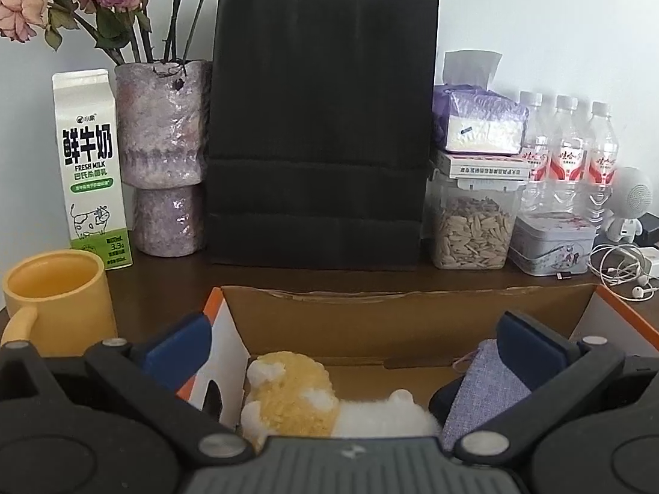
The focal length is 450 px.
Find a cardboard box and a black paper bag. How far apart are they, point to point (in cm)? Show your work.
Cardboard box: pixel (379, 344), depth ≈ 35.3 cm
Black paper bag: pixel (319, 137), depth ≈ 50.3 cm
Difference in the image plane ≈ 19.8 cm
Depth difference = 50.3 - 35.3 = 15.0 cm
Distance = √(difference in the image plane² + depth difference²) = √(19.8² + 15.0²) = 24.8 cm
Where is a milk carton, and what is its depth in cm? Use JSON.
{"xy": [85, 113], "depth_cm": 42.0}
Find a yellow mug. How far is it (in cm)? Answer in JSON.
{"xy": [62, 322], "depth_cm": 28.0}
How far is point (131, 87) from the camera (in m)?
0.456
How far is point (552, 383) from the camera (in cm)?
7.5
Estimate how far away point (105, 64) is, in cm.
54.9
